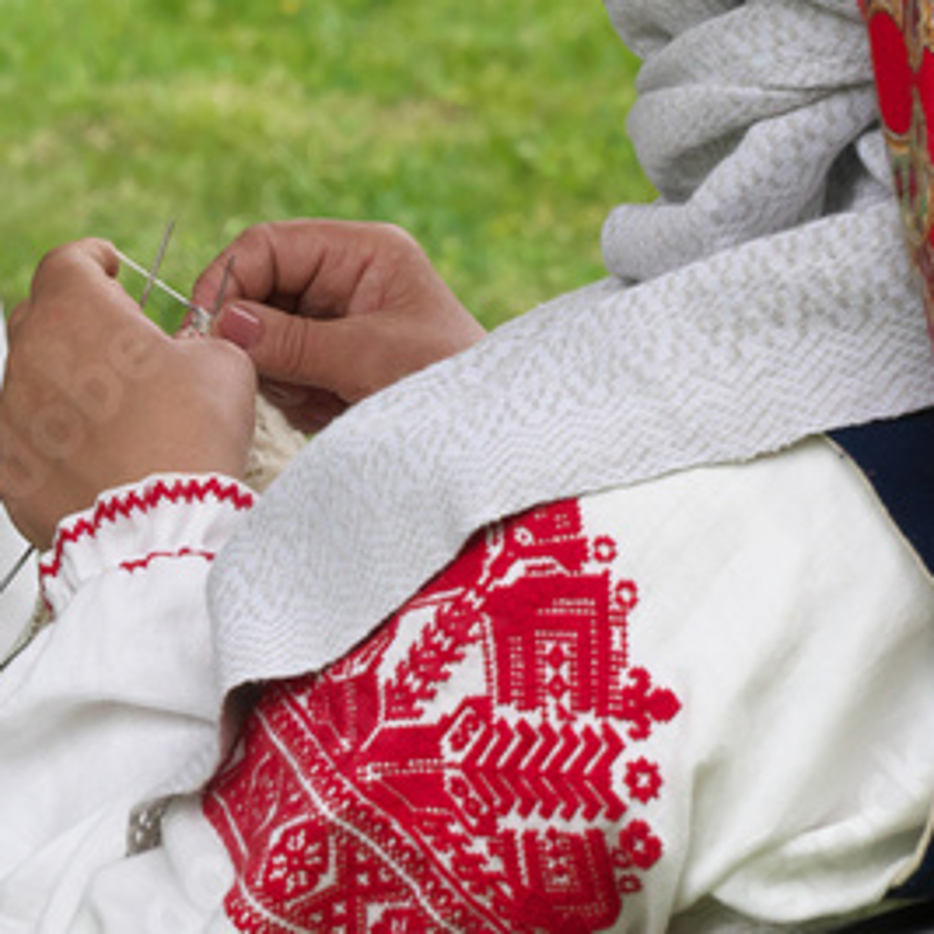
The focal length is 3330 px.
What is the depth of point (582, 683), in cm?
104.2
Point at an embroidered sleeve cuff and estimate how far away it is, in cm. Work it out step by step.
Pixel: (145, 529)
Endpoints: (43, 568), (250, 491)
Size in the image = sqrt((250 - 43)^2 + (568 - 491)^2) = 221 px
True size ≈ 8.0 cm
Depth = focal length * true size / size in the image = 3330 * 8.0 / 221 = 120.5 cm
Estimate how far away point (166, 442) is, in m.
1.24
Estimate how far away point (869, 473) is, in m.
1.05
